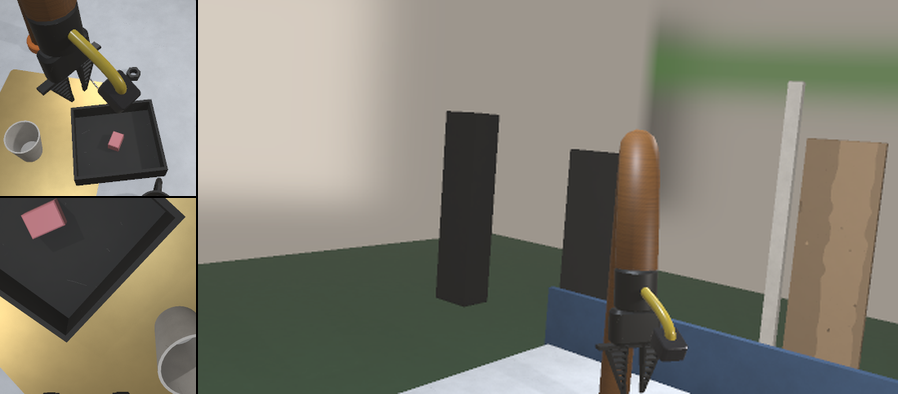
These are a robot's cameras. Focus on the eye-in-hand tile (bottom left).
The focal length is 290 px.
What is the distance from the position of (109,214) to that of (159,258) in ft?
0.234

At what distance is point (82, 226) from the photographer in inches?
11.53

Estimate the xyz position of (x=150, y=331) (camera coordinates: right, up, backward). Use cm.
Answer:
(6.1, -4.1, -34.7)

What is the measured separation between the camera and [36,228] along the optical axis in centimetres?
27.2

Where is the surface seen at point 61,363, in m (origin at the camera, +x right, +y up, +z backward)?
(-0.046, -0.086, -0.366)

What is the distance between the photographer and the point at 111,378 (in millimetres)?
375

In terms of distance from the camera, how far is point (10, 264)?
1.011 feet

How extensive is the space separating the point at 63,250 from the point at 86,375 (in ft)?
0.546

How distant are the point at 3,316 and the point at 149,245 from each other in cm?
18.8

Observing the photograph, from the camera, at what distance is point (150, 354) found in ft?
1.182

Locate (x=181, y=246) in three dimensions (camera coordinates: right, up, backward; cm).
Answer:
(8.6, 5.1, -30.5)

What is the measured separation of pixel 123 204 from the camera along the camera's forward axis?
284 millimetres

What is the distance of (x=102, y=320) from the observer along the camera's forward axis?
340 mm

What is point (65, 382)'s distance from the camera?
14.89 inches

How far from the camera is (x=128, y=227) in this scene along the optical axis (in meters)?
0.294
